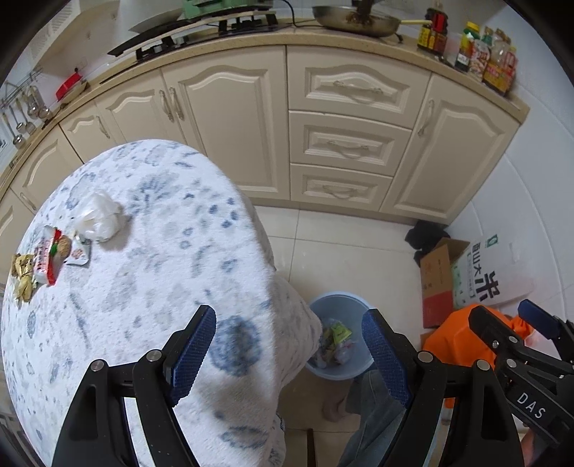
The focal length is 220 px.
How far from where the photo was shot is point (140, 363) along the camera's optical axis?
0.063 meters

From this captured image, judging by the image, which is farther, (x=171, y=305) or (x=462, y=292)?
(x=462, y=292)

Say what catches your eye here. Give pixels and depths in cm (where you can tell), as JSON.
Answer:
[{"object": "red packet", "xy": [50, 253]}, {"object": "cloth-covered worktop", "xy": [151, 280], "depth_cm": 15.5}, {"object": "white wad", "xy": [98, 217], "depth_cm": 14.5}]

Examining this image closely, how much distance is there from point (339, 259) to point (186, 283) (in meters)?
0.840

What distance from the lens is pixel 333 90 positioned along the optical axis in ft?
1.640

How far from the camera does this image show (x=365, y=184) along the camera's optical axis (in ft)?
2.674

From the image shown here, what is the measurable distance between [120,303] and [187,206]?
0.352 ft

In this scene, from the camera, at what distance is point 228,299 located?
14.8 cm

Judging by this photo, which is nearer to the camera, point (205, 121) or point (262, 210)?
point (205, 121)

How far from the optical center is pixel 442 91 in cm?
38.8

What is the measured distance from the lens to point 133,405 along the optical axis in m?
0.107

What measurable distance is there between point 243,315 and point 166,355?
0.073 m

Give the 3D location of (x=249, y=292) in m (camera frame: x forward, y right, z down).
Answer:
(0.150, -0.026, 0.029)

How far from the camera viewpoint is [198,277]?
15.5 cm

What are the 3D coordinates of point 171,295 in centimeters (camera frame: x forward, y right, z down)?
(14.9, -8.7, 3.3)

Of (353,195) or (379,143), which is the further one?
(353,195)

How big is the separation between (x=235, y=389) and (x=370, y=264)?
897 mm

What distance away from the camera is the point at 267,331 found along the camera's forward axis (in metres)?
0.137
